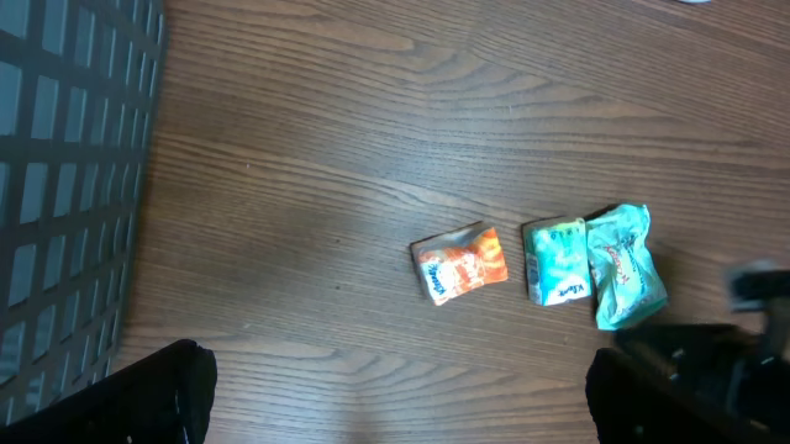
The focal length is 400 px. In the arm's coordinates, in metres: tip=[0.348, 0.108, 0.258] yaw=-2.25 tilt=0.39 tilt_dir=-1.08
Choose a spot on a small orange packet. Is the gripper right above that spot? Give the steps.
Small orange packet: pixel (459, 257)
Going straight down, the gripper lands at: (348, 230)
Error right in the picture ≈ 0.092 m
Error up in the picture ≈ -0.021 m
Picture right, in the arm's axes = (cos(yaw), sin(yaw)) = (cos(-2.25), sin(-2.25)) = (-0.628, -0.778)
Picture up, in the arm's axes = (-sin(yaw), cos(yaw)) = (0.778, -0.628)
Move = error right × picture right + error up × picture up = 0.092 × (-0.628, -0.778) + (-0.021) × (0.778, -0.628) = (-0.074, -0.058) m
New position = tip + move = (0.348, 0.108) + (-0.074, -0.058) = (0.274, 0.050) m
Length of the move = √((-0.074)² + (-0.058)²) = 0.094 m
Lined up (within 0.02 m)? 0.094 ≥ 0.02, so no
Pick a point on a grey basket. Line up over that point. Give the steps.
Grey basket: pixel (80, 45)
Going straight down, the gripper lands at: (348, 230)
Error right in the picture ≈ -0.129 m
Error up in the picture ≈ 0.106 m
Picture right, in the arm's axes = (cos(yaw), sin(yaw)) = (cos(-2.25), sin(-2.25)) = (-0.628, -0.778)
Picture up, in the arm's axes = (-sin(yaw), cos(yaw)) = (0.778, -0.628)
Move = error right × picture right + error up × picture up = -0.129 × (-0.628, -0.778) + 0.106 × (0.778, -0.628) = (0.163, 0.034) m
New position = tip + move = (0.348, 0.108) + (0.163, 0.034) = (0.511, 0.142) m
Length of the move = √(0.163² + 0.034²) = 0.167 m
Lined up before the move (within 0.02 m)? 0.167 ≥ 0.02, so no
